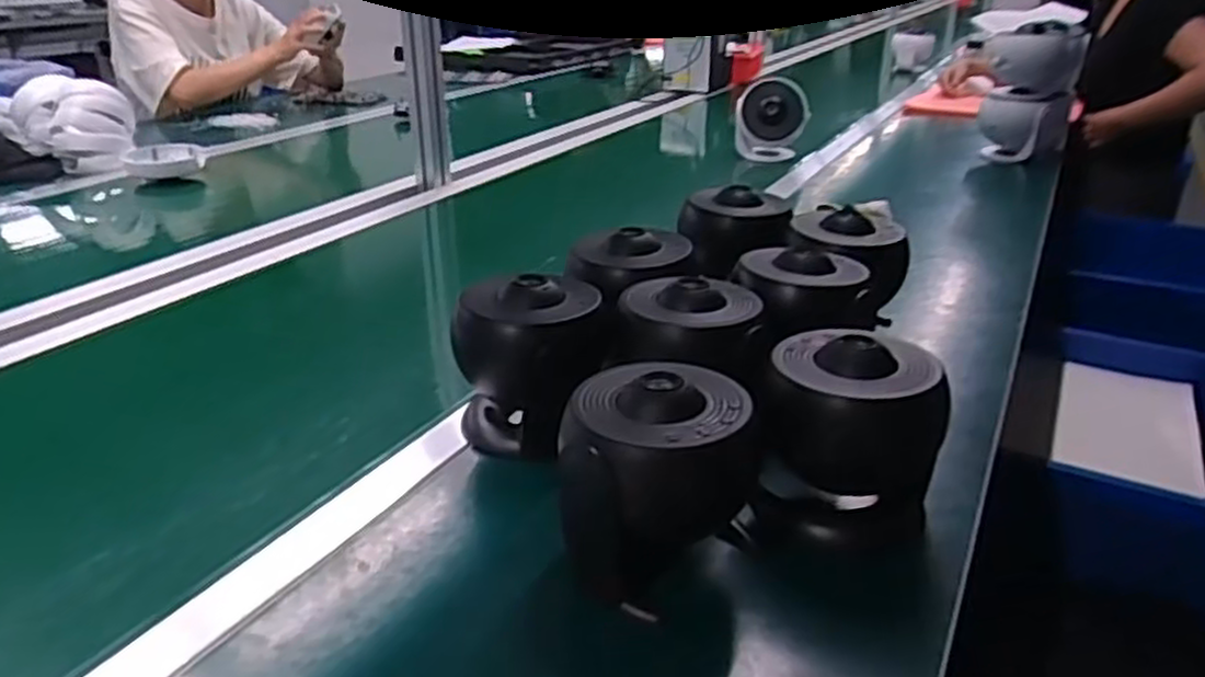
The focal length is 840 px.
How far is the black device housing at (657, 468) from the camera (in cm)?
49.6
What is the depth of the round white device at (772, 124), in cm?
148.0
